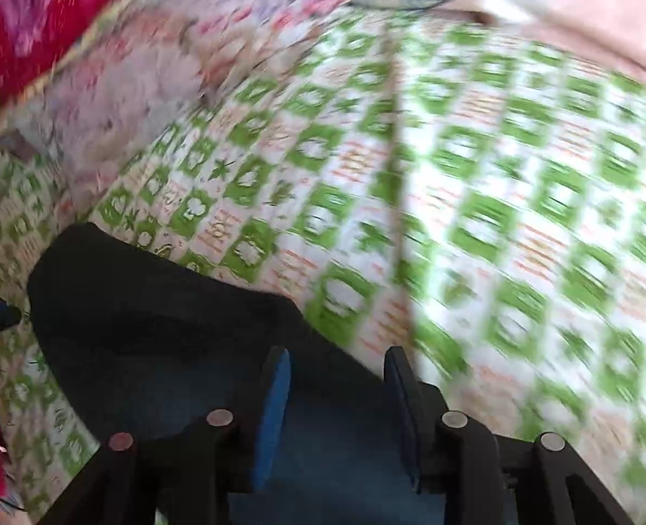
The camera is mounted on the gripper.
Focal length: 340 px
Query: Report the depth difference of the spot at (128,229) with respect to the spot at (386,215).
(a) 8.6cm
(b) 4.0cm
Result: a
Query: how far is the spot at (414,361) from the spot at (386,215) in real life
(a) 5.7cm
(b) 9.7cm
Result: b
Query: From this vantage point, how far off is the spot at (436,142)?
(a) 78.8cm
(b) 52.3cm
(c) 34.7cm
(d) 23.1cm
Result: d
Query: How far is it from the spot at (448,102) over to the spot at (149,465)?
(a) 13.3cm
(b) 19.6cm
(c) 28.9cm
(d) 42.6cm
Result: c
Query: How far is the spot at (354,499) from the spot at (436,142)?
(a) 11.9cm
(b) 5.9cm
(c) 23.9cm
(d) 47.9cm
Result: c
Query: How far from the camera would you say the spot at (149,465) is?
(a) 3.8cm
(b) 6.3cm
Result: b
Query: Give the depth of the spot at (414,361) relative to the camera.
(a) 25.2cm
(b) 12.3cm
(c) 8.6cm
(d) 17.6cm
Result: d
